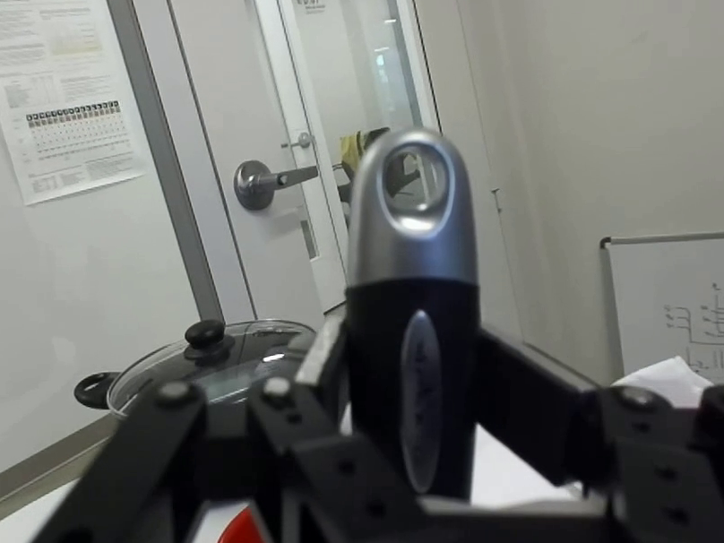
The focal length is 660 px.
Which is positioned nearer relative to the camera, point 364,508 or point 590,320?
point 364,508

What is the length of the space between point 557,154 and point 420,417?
1.940m

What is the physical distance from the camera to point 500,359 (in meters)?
0.154

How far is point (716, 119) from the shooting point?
1.737 metres

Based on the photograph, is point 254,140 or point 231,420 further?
point 254,140

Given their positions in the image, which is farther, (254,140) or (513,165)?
(513,165)

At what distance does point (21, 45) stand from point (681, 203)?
216.9 cm

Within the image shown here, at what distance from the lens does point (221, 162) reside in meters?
1.295

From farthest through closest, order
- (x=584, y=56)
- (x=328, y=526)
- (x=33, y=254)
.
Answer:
(x=33, y=254) > (x=584, y=56) > (x=328, y=526)

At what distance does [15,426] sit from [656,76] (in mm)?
2311

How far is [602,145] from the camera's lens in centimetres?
190.7

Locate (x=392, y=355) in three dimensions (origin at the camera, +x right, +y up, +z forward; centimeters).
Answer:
(0.7, -1.9, 15.2)

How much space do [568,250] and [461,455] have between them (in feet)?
6.560

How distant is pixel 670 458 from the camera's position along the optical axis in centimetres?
10.3

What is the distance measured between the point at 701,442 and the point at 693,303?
6.470ft

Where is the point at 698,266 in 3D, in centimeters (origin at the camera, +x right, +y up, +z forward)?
(88.2, 1.2, 187.7)

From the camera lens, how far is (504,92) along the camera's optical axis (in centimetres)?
200.6

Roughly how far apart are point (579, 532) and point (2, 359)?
2504mm

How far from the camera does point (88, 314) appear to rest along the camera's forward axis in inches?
95.98

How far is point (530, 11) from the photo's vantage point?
1892 mm

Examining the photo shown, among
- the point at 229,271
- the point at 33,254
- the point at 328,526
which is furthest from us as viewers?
the point at 33,254

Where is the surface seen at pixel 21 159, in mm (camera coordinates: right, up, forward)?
(-1208, 401, 2215)

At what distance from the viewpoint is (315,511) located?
90 millimetres
